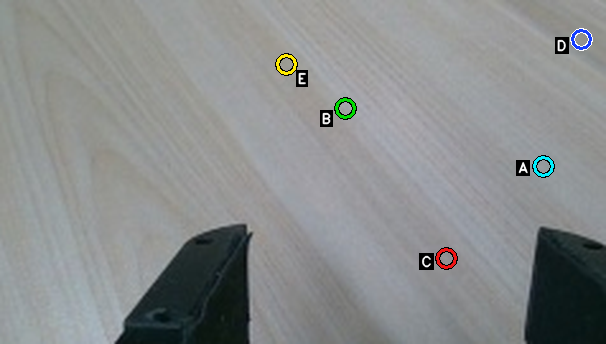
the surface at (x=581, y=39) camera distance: 165mm.
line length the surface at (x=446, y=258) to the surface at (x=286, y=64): 83mm.
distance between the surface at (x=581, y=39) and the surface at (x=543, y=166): 47mm.
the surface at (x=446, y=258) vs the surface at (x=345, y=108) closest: The surface at (x=446, y=258).
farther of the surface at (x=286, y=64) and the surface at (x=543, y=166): The surface at (x=286, y=64).
